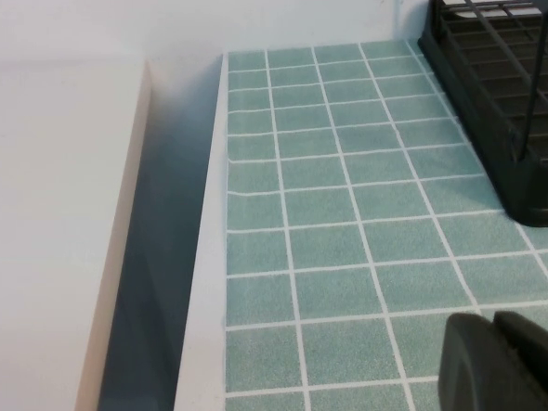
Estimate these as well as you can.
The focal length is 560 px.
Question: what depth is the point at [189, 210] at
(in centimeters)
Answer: 72.9

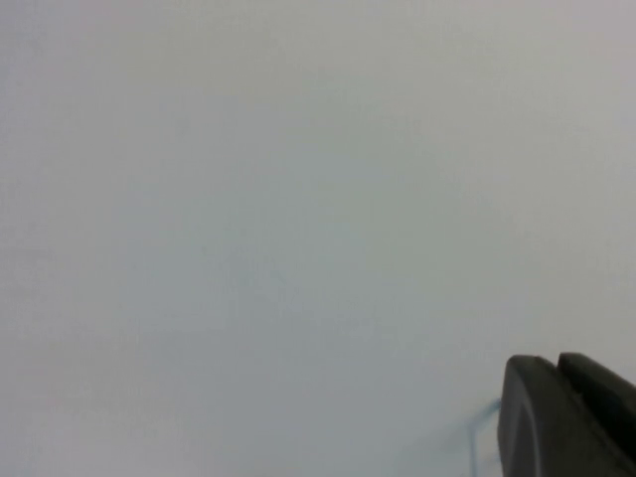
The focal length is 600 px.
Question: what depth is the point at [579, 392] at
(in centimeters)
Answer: 9.8

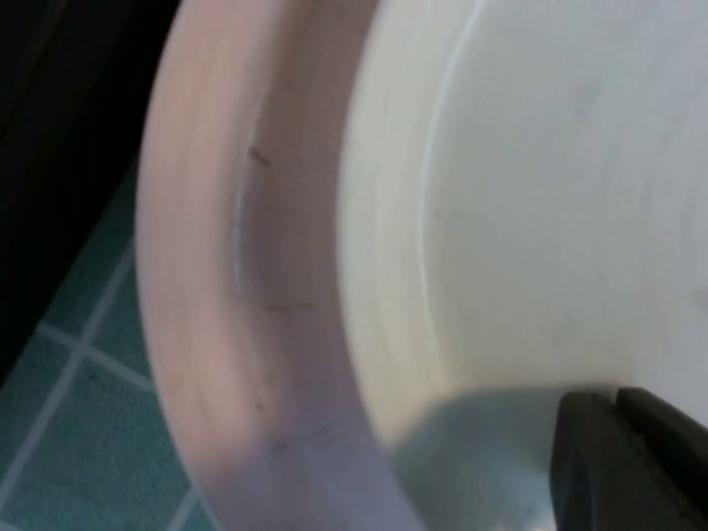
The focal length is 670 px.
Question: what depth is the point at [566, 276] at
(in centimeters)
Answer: 12.1

